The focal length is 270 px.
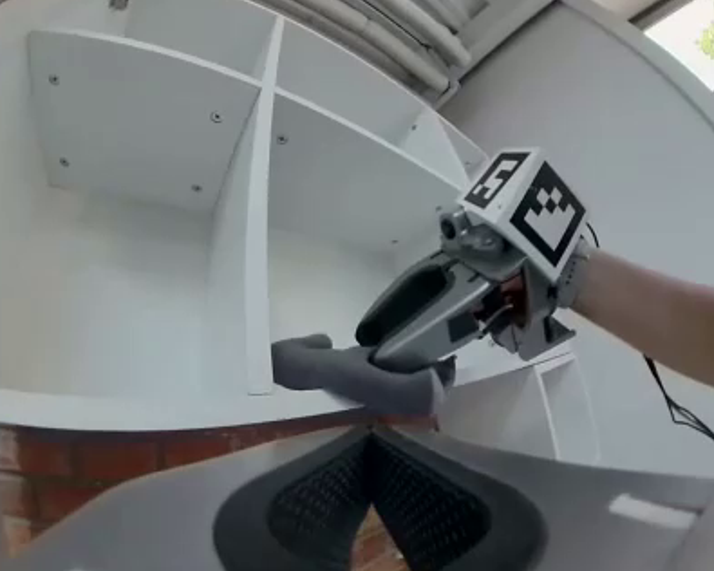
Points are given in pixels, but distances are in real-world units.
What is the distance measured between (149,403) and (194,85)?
12.27 inches

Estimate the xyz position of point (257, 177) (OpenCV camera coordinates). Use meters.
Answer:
(-0.078, -0.085, 0.202)

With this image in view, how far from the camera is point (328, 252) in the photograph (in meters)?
0.546

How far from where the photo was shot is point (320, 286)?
50.3 centimetres

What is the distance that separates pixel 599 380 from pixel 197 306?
109.8 centimetres

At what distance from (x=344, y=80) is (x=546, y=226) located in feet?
1.948

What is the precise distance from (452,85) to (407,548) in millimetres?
1620

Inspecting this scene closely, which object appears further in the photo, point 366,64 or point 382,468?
point 366,64

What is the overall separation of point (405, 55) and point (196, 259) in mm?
1203

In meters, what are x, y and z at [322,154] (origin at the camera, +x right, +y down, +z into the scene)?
(-0.049, -0.182, 0.360)

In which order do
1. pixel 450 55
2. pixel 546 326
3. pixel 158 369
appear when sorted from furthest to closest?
pixel 450 55 → pixel 158 369 → pixel 546 326

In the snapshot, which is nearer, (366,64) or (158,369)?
(158,369)

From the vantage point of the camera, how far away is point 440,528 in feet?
0.205

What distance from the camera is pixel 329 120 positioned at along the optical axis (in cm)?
31.1

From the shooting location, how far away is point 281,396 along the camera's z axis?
14.7 centimetres

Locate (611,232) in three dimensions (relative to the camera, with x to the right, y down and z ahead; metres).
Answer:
(0.858, -0.191, 0.702)

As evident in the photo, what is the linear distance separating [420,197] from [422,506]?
47.2 centimetres

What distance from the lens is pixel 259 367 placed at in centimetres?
14.6

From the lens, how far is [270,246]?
472mm

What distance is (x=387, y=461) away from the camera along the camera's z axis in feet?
0.294

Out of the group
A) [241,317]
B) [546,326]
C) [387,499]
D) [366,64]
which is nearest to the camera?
[387,499]

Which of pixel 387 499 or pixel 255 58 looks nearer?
pixel 387 499

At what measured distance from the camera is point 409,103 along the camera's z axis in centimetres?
60.8
